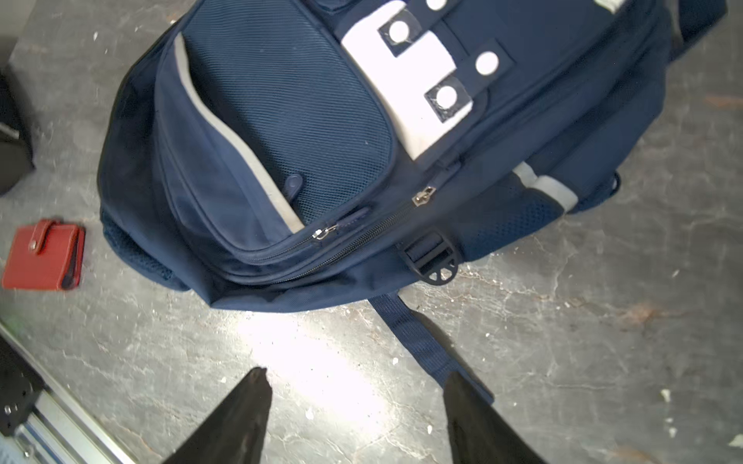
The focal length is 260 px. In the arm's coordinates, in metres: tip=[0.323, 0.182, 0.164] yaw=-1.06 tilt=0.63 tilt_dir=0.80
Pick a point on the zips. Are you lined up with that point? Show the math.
Zips: at (422, 196)
Spot straight below the gripper: (386, 312)
Offset right in the image: about 0.032 m
Offset up in the image: about 0.086 m
Image right, in the arm's axes = (cos(yaw), sin(yaw)) = (cos(-1.06), sin(-1.06)) = (0.489, -0.872)
Image up, in the arm's axes = (-sin(yaw), cos(yaw)) = (0.872, 0.489)
Move = offset right * image right + offset up * image up = 0.032 * (0.489, -0.872) + 0.086 * (0.872, 0.489) = (0.091, 0.014) m
Goal = tip + move = (0.323, 0.182) + (0.091, 0.014) = (0.414, 0.196) m
Distance to move = sqrt(0.091^2 + 0.014^2) = 0.092 m
Lined up (within 0.02 m)? 0.092 >= 0.02, so no
